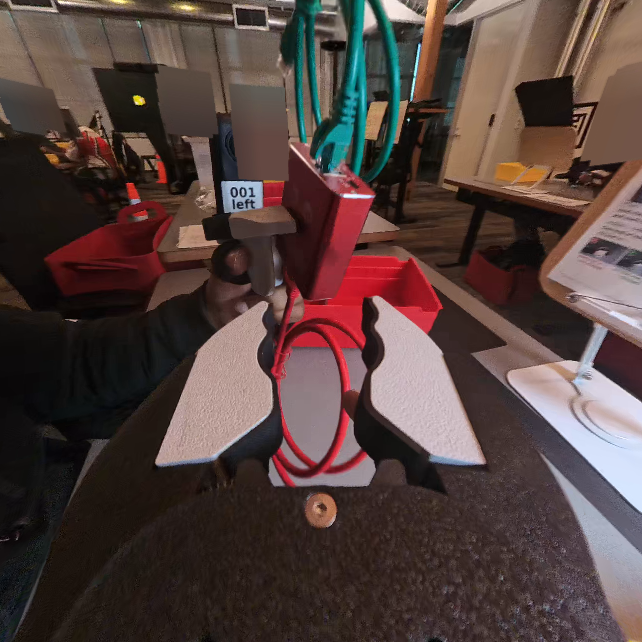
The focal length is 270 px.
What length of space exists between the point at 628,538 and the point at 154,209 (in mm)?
1402

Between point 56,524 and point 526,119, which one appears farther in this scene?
point 526,119

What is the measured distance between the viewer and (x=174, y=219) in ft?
3.264

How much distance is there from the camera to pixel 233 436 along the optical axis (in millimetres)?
66

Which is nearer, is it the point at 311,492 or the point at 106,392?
the point at 311,492

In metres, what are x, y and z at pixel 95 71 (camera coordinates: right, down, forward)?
(-3.558, -3.949, 4.256)

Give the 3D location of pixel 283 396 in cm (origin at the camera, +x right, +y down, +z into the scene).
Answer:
(-5.8, 11.7, 41.9)

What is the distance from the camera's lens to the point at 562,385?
1.418ft

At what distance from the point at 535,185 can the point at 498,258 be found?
19.75 inches

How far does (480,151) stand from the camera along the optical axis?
14.848 ft

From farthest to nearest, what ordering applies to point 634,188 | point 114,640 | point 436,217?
point 436,217
point 634,188
point 114,640

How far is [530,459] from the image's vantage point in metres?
0.061

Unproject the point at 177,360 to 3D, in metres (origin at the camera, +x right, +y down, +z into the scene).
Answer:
(-0.173, 0.047, 0.323)

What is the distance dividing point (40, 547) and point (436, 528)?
0.399m

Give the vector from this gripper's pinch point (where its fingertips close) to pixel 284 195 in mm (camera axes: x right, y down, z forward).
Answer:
(-21, -64, 12)

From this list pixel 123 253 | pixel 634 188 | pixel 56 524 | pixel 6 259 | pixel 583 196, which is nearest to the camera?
pixel 56 524

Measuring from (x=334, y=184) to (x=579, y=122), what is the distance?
10.898ft

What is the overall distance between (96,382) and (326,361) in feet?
1.057

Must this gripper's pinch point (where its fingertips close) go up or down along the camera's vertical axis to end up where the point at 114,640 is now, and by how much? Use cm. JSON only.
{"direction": "down", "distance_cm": 5.1}

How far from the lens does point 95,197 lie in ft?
11.304

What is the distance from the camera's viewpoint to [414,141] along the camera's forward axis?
305.0 cm

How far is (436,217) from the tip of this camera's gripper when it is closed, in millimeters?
4227

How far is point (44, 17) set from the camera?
413.5 cm

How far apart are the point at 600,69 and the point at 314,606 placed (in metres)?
5.774

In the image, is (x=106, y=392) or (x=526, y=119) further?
(x=526, y=119)

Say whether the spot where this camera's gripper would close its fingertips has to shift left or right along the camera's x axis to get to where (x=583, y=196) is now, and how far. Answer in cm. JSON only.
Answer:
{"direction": "right", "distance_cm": 150.4}

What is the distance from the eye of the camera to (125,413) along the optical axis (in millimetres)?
370
